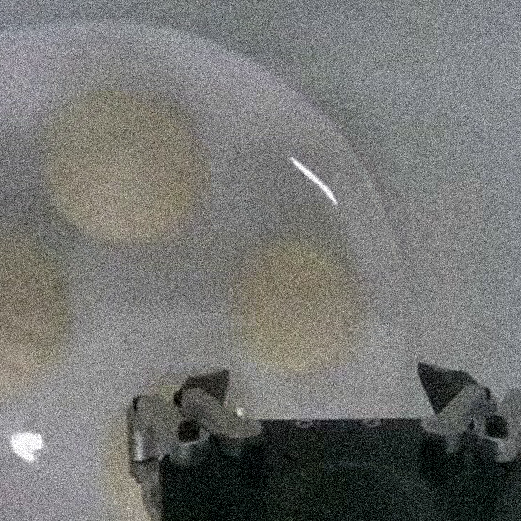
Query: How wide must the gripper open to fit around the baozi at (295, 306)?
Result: 8.4 centimeters
